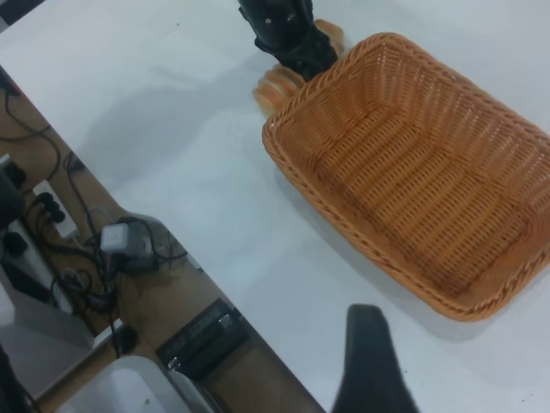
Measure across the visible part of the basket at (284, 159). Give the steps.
Real span ≈ 29.0 cm
Edges: (312, 80), (545, 266)
Span in the image = √((545 − 312)² + (266 − 80)²) = 298 px
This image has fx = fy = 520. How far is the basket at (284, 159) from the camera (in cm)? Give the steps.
Depth = focal length × real span ÷ span in the image = 520 × 29.0 ÷ 298 = 50.6 cm
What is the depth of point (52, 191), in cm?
169.9
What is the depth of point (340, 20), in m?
0.705
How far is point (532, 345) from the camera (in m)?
0.505
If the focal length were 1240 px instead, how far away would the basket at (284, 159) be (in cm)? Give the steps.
Depth = focal length × real span ÷ span in the image = 1240 × 29.0 ÷ 298 = 120.7 cm
